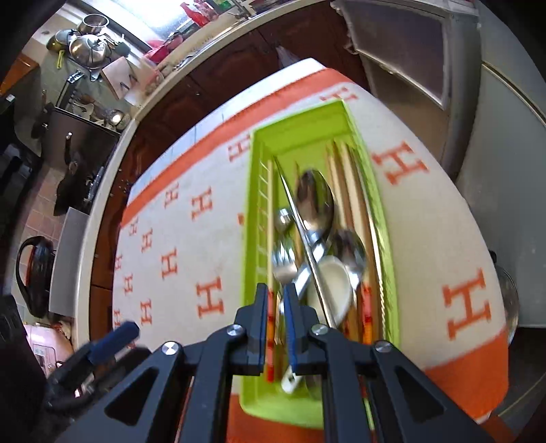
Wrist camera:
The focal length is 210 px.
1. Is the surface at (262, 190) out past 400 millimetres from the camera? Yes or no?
No.
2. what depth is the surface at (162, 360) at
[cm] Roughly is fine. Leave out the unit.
6
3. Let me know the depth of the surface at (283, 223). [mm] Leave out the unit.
213
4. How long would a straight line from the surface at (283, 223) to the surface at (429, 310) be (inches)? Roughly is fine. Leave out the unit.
6
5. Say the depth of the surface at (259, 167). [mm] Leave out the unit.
227
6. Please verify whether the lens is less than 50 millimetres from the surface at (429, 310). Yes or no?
No.
